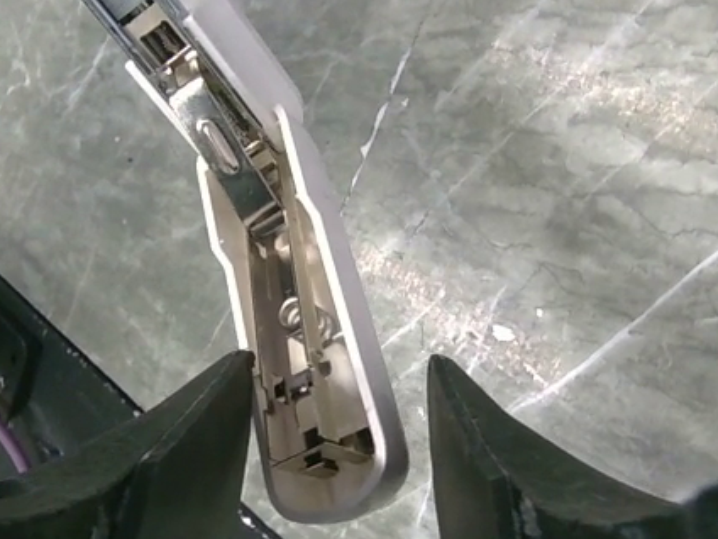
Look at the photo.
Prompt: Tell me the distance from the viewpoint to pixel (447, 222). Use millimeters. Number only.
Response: 251

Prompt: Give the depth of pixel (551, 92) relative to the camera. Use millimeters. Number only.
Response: 230

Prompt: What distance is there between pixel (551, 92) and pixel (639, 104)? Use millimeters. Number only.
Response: 30

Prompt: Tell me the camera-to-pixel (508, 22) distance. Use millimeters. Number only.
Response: 239

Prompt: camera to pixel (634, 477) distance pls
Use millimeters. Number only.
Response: 215

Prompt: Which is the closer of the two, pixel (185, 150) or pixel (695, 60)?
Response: pixel (695, 60)

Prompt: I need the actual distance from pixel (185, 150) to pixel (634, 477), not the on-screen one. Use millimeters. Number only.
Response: 243

